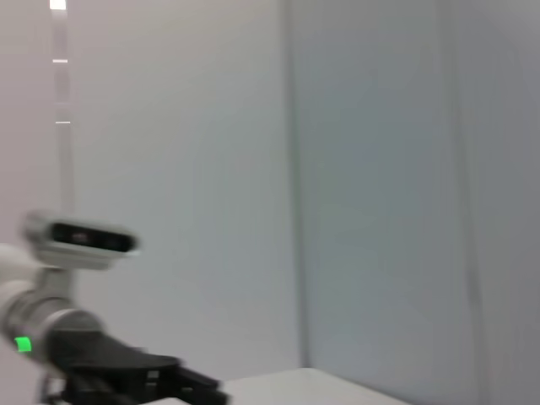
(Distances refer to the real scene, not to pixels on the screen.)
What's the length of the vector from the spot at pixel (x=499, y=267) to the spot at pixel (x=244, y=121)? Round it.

53 centimeters

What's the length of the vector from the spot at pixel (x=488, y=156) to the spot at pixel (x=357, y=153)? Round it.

25 centimeters

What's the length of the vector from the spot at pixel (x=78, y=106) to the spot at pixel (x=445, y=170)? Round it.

58 centimeters

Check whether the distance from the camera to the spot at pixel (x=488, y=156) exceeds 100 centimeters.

nope

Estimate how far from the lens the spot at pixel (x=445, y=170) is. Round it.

69 centimeters

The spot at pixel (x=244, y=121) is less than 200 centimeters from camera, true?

yep

